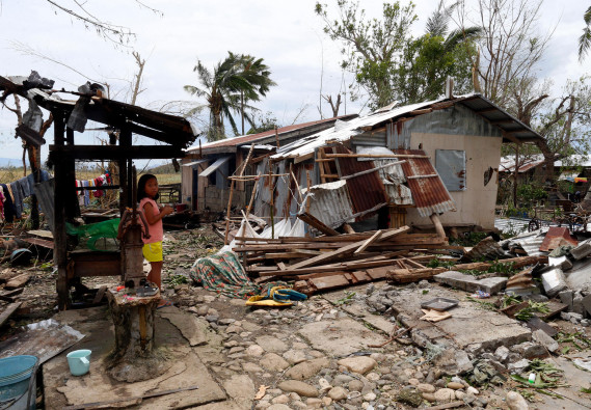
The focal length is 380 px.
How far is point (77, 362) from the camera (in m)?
3.64
